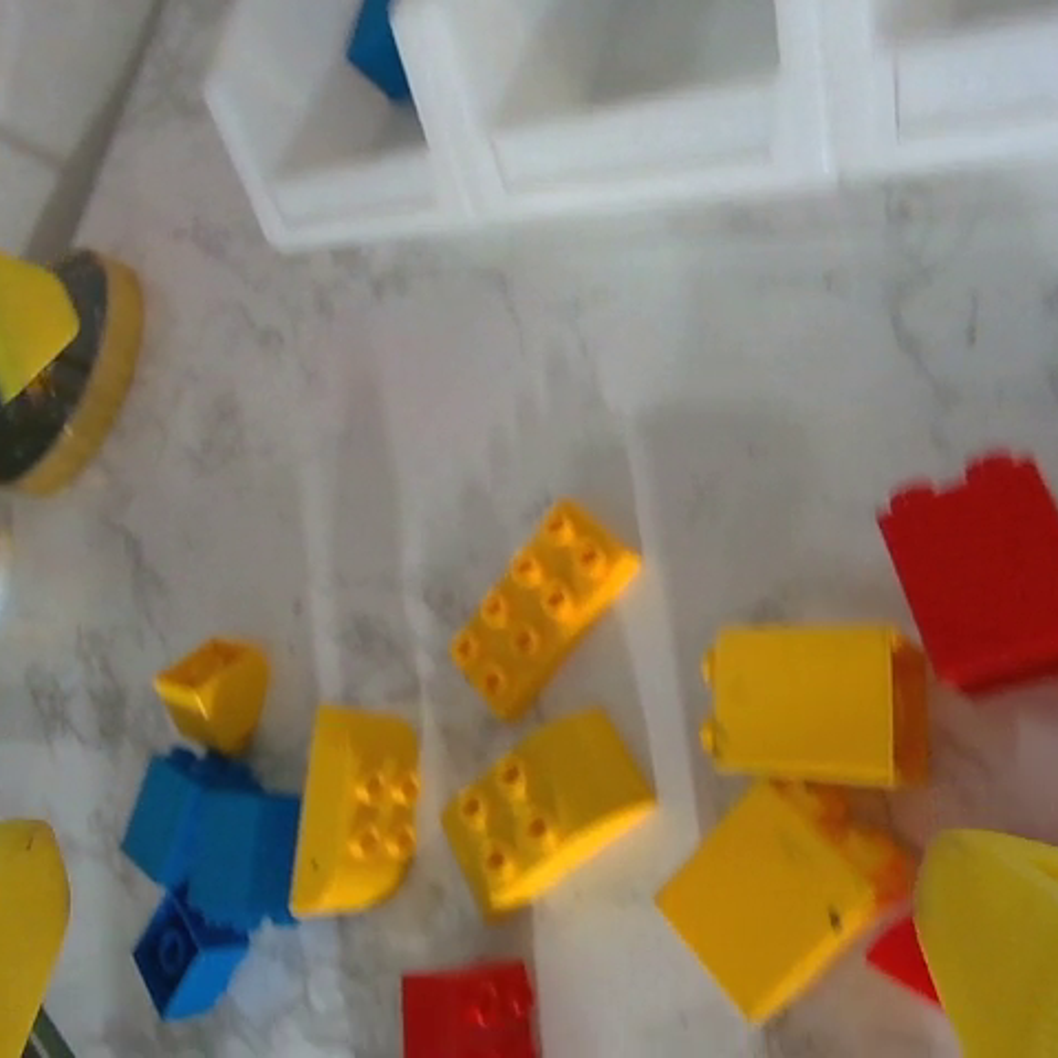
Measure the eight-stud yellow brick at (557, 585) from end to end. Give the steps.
Actual size ≈ 6.2 cm
Endpoints: (475, 687), (603, 530)
Apparent size = √((603 - 475)² + (687 - 530)²) = 203 px
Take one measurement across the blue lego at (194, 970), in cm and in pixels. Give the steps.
Actual size ≈ 3.6 cm
Endpoints: (143, 936), (223, 990)
Apparent size = √((223 - 143)² + (990 - 936)²) = 97 px
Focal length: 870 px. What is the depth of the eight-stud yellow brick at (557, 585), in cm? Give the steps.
Depth = focal length · actual size / apparent size = 870 · 6.2 / 203 = 26.6 cm
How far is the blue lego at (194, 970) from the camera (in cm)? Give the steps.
Depth = focal length · actual size / apparent size = 870 · 3.6 / 97 = 32.3 cm
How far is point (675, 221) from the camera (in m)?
0.279
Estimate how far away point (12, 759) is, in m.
0.459
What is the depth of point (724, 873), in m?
0.187
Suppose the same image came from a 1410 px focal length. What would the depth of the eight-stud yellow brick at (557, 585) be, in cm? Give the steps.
Depth = focal length · actual size / apparent size = 1410 · 6.2 / 203 = 43.1 cm
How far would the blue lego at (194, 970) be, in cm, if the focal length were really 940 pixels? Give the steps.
Depth = focal length · actual size / apparent size = 940 · 3.6 / 97 = 34.9 cm
